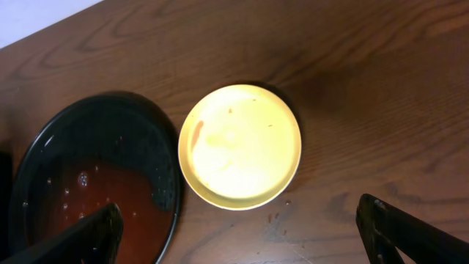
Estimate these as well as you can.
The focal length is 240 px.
What is the fingertip distance to the yellow plate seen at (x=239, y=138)?
10.9 inches

